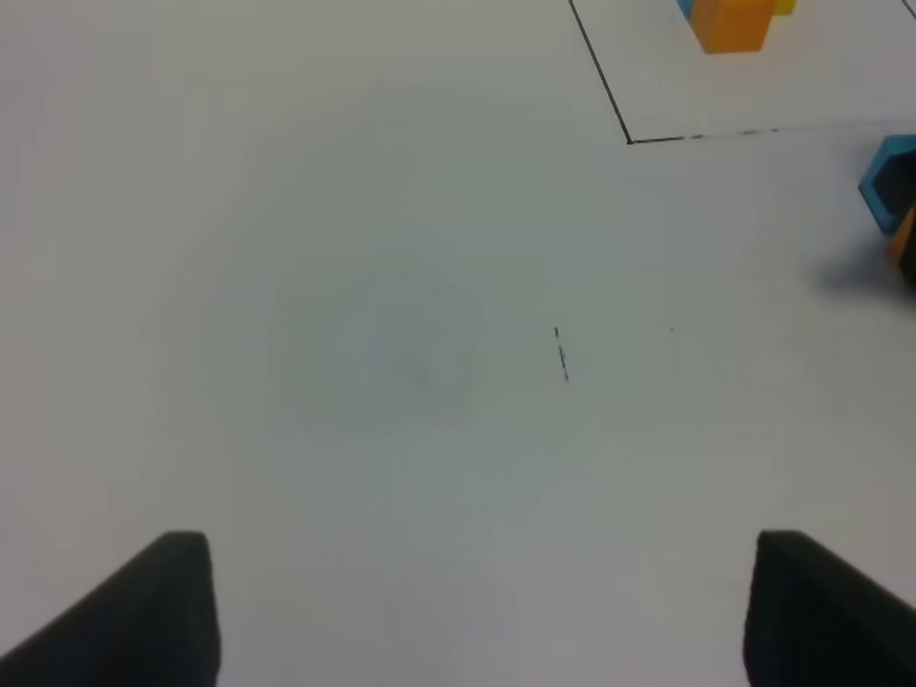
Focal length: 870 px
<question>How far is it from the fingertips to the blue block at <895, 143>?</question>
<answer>44.9 cm</answer>
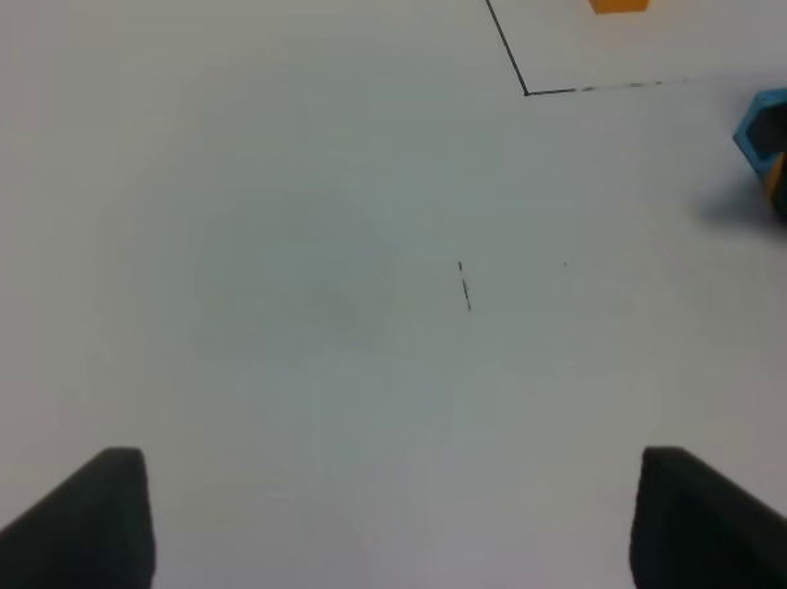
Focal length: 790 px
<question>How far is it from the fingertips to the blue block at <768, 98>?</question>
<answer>44.6 cm</answer>
